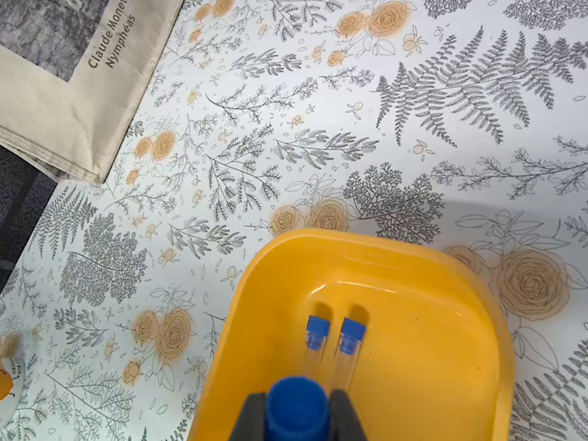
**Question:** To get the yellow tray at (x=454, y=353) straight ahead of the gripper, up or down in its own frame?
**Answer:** down

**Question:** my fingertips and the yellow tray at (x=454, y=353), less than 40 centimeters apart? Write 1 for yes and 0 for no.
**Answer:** 1

